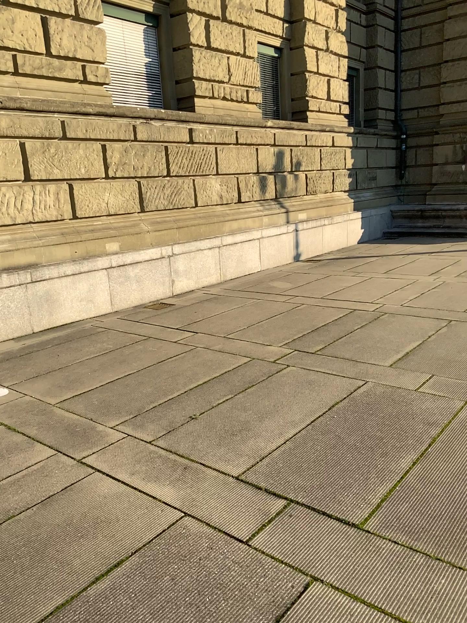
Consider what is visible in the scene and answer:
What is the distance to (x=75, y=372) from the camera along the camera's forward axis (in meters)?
4.72

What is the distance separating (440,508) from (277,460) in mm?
936

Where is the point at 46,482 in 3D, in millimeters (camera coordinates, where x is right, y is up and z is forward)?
(-1067, -1014, 2949)

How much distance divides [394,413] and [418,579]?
1.65m

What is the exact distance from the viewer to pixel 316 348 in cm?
498

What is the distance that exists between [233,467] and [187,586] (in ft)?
3.10

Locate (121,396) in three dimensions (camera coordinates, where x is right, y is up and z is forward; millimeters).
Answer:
(-886, -735, 4117)

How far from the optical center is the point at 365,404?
3.72 m

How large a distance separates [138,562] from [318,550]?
79cm

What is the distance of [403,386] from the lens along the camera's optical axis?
398 centimetres

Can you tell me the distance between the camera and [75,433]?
3.53 m

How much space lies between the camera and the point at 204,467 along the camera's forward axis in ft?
9.88

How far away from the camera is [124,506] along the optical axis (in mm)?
2656

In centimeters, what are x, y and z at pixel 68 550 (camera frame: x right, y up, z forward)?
(-76, -113, 238)

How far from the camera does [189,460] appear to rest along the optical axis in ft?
10.2

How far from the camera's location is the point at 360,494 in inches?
106

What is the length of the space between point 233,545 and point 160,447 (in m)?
1.06
